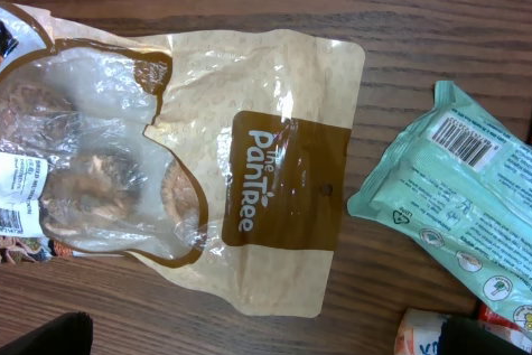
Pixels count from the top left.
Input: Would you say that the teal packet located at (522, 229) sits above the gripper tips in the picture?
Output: yes
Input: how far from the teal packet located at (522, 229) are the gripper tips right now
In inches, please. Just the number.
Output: 5.5
